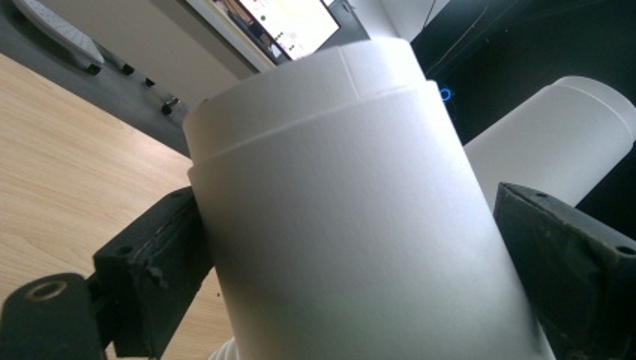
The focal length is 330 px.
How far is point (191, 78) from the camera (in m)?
1.434
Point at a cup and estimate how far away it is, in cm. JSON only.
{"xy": [353, 225], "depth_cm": 6.0}
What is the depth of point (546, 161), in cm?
19.2
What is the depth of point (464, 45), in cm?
151.5
